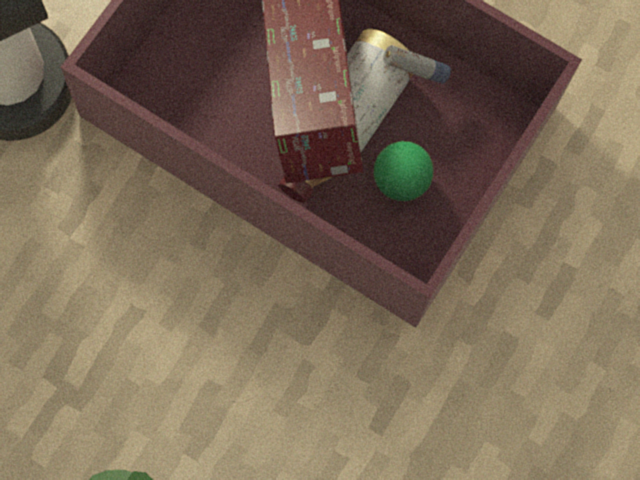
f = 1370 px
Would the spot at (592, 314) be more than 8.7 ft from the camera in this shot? no
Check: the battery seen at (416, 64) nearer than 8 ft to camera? yes
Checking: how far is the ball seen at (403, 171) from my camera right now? about 4.1 ft
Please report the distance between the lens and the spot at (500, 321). about 4.2 ft
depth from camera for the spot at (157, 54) about 4.4 ft
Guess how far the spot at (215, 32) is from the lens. about 4.4 ft
